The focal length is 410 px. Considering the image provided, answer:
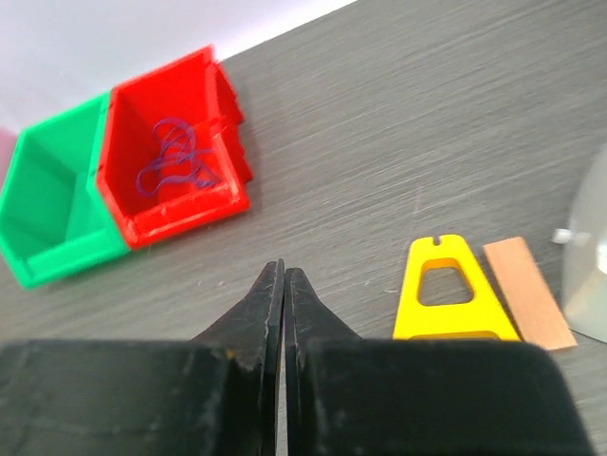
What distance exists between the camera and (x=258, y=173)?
16.01 inches

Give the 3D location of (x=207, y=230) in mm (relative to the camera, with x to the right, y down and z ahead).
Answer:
(-92, 2, 388)

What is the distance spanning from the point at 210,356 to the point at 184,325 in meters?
0.326

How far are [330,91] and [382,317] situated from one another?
25.5 cm

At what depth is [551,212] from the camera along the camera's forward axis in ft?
0.961

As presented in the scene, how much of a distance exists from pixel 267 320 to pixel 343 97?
1.216 ft

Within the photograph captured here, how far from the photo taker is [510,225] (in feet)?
0.975

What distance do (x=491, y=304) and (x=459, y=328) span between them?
0.082ft

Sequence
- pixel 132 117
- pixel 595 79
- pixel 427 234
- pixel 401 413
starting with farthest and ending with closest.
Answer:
pixel 132 117 > pixel 595 79 > pixel 427 234 > pixel 401 413

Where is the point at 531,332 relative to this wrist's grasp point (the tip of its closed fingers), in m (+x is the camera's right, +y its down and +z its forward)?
(0.143, 0.044, 0.096)

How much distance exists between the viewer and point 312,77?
0.459 meters

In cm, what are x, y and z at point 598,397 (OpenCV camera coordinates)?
(16.3, 9.4, 22.9)

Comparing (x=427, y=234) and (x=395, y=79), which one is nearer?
(x=427, y=234)

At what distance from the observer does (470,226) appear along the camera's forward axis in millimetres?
306

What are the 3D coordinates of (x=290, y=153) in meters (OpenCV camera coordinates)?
(-0.013, -0.074, 0.406)

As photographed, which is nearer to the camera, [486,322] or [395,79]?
[486,322]

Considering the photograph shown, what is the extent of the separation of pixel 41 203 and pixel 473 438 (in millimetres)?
497

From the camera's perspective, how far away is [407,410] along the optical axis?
3.1 cm

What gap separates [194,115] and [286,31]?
175mm

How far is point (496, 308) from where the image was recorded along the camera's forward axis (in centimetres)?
25.5

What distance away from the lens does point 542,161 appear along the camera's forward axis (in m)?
0.316

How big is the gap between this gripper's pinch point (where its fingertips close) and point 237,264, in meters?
0.213

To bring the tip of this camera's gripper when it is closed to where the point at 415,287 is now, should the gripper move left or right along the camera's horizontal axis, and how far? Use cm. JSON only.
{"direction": "right", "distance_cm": 8.3}

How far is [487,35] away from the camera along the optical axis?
406 millimetres

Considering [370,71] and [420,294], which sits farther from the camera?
[370,71]

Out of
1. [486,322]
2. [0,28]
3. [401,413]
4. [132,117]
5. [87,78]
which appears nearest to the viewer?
[401,413]

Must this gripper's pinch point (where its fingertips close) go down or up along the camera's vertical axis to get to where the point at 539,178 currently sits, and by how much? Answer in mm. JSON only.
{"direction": "up", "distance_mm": 54}
